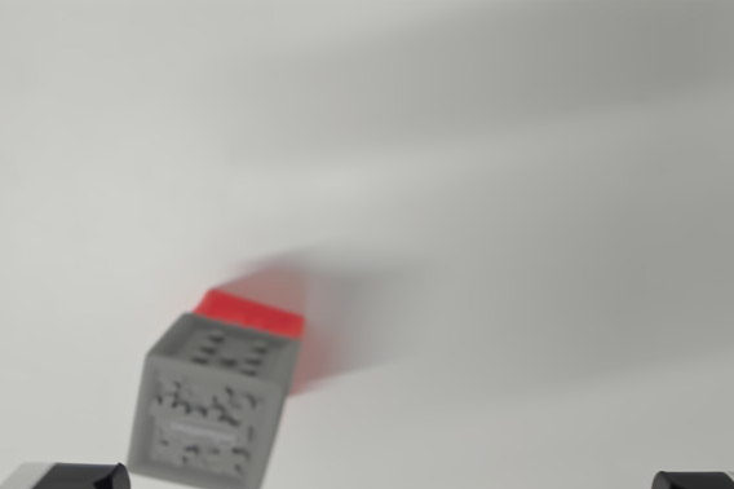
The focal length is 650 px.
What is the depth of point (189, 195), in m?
0.343
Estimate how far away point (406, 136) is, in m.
0.336
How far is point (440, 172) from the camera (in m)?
0.342
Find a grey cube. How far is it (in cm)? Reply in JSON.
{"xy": [216, 382], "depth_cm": 26.1}
